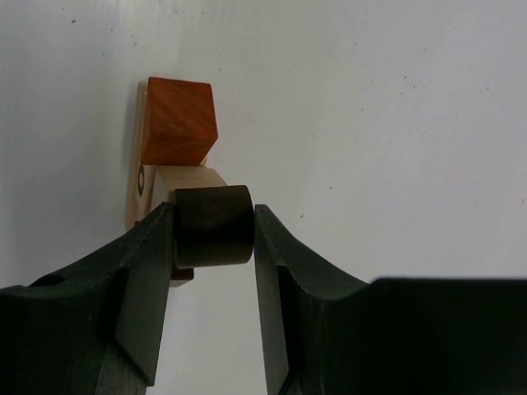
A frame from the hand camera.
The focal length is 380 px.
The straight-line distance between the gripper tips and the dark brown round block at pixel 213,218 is 0.6 cm.
